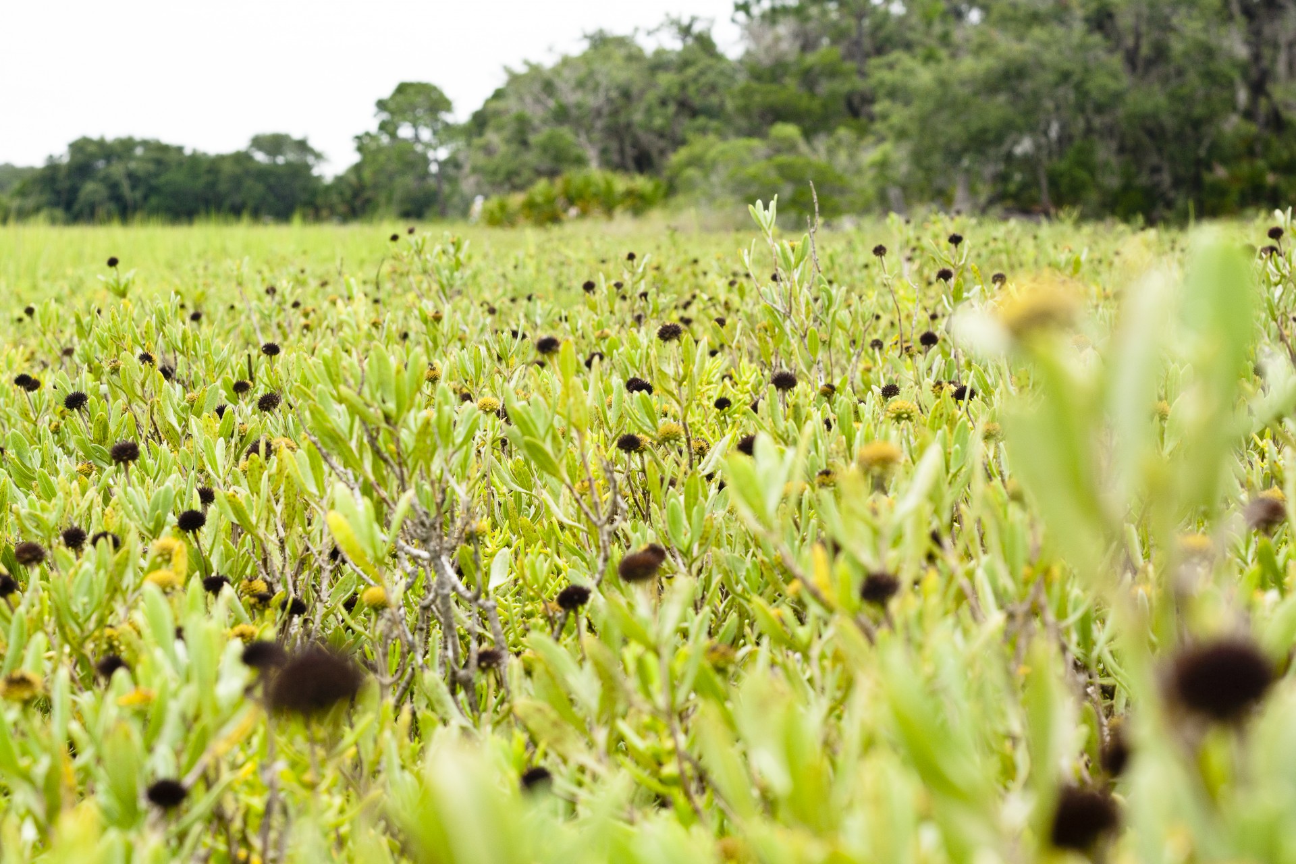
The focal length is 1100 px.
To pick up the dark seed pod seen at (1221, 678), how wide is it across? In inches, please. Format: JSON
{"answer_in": 0.7}
